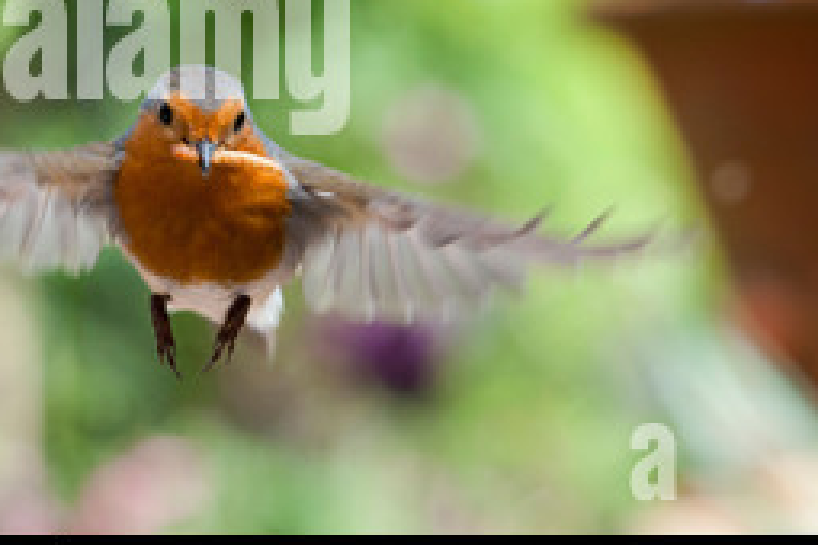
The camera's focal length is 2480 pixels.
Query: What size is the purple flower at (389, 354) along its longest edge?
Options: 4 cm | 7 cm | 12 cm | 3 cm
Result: 4 cm
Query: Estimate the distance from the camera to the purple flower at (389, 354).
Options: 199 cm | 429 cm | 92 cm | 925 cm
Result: 92 cm
